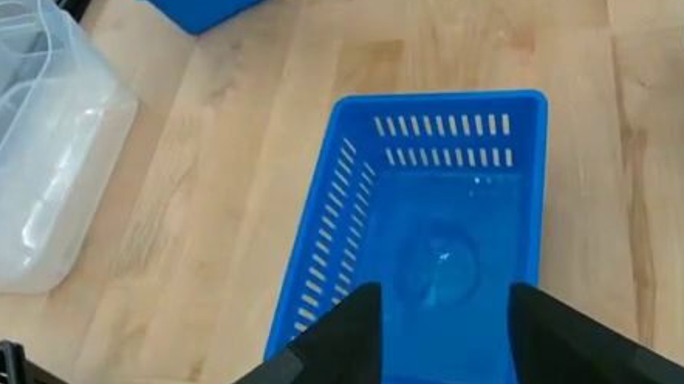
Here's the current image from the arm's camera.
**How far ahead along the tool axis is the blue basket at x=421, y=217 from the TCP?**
7.0 inches.

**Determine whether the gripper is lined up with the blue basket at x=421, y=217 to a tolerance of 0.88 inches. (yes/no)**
No.

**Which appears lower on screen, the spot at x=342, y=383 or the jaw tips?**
The spot at x=342, y=383.

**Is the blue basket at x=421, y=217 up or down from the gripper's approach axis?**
Down.

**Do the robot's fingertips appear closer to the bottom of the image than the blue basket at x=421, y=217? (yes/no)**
Yes.

